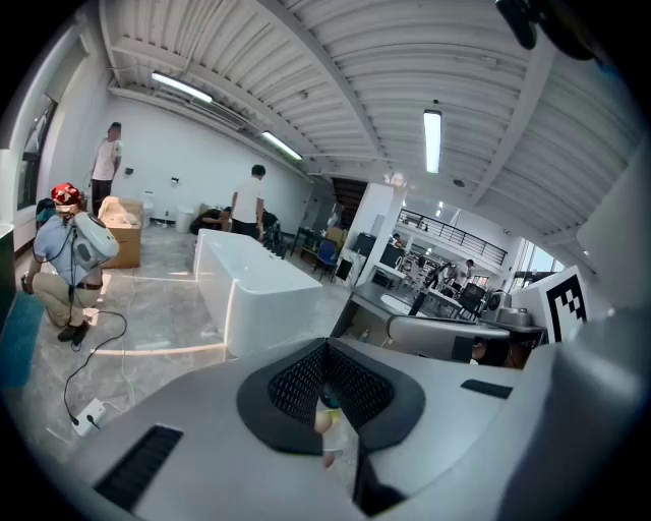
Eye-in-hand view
The camera sees the spot at pixel (269, 309) at a depth of 3.1 feet.
Between the spot at pixel (413, 230) and the spot at pixel (364, 309), the one closer to the camera is the spot at pixel (364, 309).
The spot at pixel (297, 281) appears at a camera distance of 4.1 feet.
The range from the camera to the spot at pixel (248, 254) is 5.6 feet.
The spot at pixel (394, 209) is at a depth of 10.7 feet.
The range from the camera to the spot at pixel (337, 189) is 16.3 feet.
